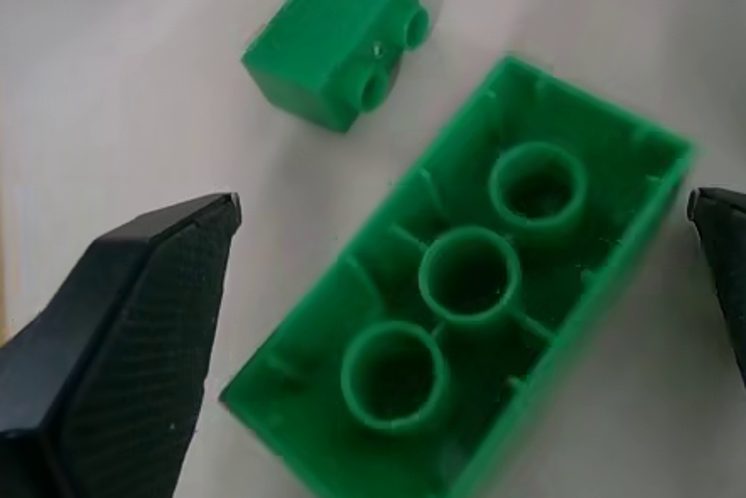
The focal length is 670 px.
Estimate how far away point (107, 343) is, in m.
0.061
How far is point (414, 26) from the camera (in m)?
0.133
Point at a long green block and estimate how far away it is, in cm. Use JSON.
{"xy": [507, 179], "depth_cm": 10.0}
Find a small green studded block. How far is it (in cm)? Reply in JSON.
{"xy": [328, 53], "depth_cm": 11.8}
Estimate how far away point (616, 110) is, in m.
0.095
